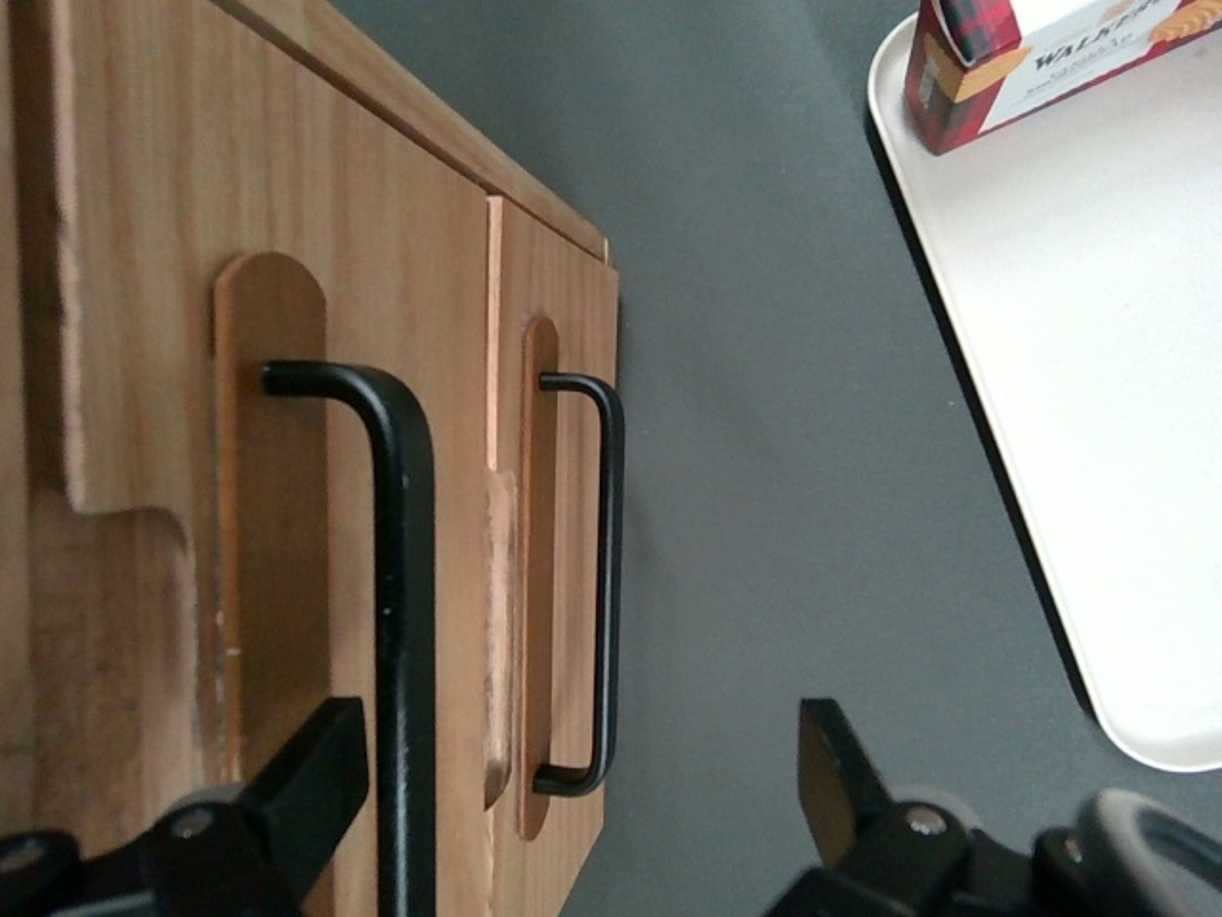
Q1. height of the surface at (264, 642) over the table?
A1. approximately 282mm

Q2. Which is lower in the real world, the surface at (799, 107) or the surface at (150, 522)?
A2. the surface at (799, 107)

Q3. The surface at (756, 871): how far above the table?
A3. approximately 0mm

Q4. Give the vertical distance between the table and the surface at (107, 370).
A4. approximately 311mm

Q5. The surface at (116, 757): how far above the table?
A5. approximately 309mm

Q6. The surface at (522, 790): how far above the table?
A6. approximately 145mm

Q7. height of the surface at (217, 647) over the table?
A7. approximately 292mm

